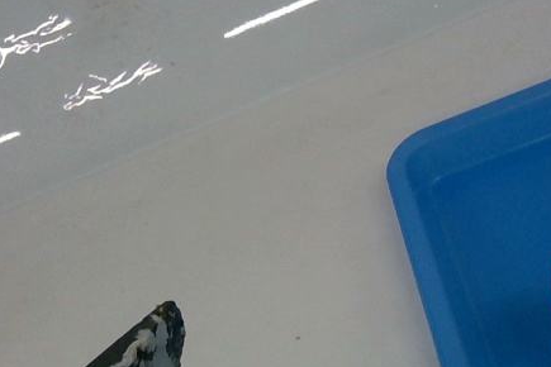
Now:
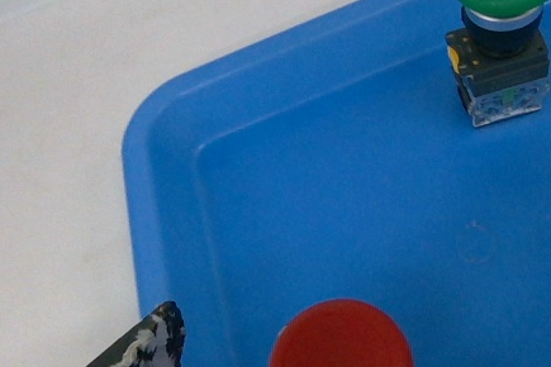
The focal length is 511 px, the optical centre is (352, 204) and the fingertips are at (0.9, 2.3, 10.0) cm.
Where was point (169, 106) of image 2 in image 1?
[417, 149]
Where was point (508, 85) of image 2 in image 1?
out of view
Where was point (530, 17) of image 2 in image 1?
out of view
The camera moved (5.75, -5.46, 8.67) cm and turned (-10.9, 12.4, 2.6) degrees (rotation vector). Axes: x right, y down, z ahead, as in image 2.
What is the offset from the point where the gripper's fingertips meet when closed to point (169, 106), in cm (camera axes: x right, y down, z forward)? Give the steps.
Match in image 1: (417, 149)
Lens distortion: small
With the camera's turn undone = (417, 149) rotated by (10.9, -12.4, -2.6) degrees = (301, 47)
Shift in x = 301 - 169 = 132 px
Pixels from centre = 301 - 352 = -51 px
Depth = (focal length * move right - pixels from centre * move ahead) / shift = (511 * 5.75 - (-51) * 8.67) / 132 = (2938.25 - (-442.17)) / 132 = 3380.42 / 132 = 25.6 cm
Right of the camera = (x - centre x) * depth / focal length = (169 - 352) * 25.6 / 511 = -9.2 cm
Down from the camera = (y - centre y) * depth / focal length = (106 - 204) * 25.6 / 511 = -4.9 cm
Offset = (right, down, depth) - fingertips = (-9.2, -4.9, 25.6) - (0.9, 2.3, 10.0) = (-10.1, -7.2, 15.6) cm
Would the fingertips close on that exact spot? no
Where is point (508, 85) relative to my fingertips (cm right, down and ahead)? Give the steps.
Match in image 1: out of view, so can't triangulate
Depth by eye ≈ 21.3 cm
Right of the camera = (x - centre x) * depth / focal length = (508 - 352) * 21.3 / 511 = 6.5 cm
Down from the camera = (y - centre y) * depth / focal length = (85 - 204) * 21.3 / 511 = -5.0 cm
Offset = (right, down, depth) - fingertips = (6.5, -5.0, 21.3) - (0.9, 2.3, 10.0) = (5.6, -7.3, 11.3) cm
Would the fingertips close on that exact spot? no
